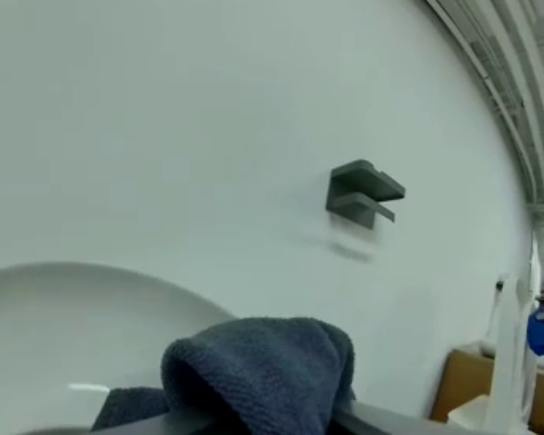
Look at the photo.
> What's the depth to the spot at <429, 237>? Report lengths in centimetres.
75.7
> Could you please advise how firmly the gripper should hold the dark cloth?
Firmly enough to prevent slipping
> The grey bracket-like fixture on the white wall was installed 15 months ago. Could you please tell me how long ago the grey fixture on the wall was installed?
It was installed 15 months ago.
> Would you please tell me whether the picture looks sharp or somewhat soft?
Somewhat soft
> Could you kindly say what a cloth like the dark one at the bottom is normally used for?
It is normally used for wiping or drying things.
